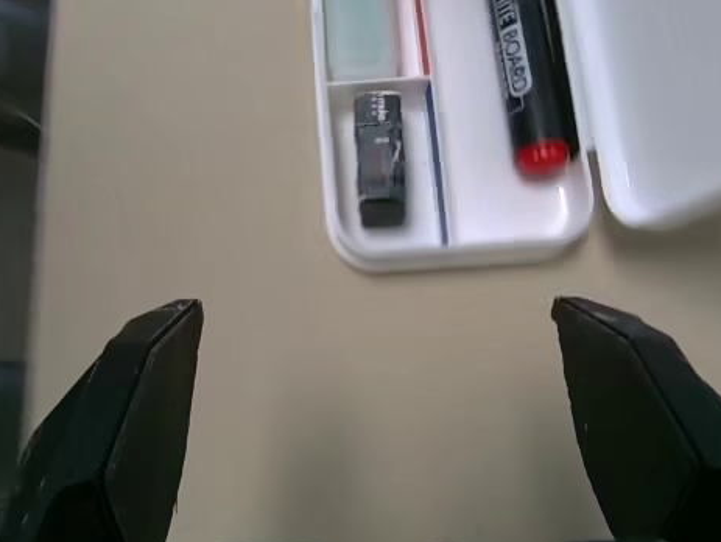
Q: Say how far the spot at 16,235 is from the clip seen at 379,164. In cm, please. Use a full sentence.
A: From the spot at 16,235 to the clip seen at 379,164 it is 82.1 cm.
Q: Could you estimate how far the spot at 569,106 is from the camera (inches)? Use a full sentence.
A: The estimated depth of the spot at 569,106 from the camera is 8.3 in.
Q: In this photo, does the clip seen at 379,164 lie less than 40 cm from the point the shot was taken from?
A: yep
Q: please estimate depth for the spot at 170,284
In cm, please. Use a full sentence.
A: The depth of the spot at 170,284 is 20.2 cm.
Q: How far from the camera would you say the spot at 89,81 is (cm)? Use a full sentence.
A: Seen from the camera, the spot at 89,81 lies at a depth of 21.8 cm.
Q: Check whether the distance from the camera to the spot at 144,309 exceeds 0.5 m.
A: nope
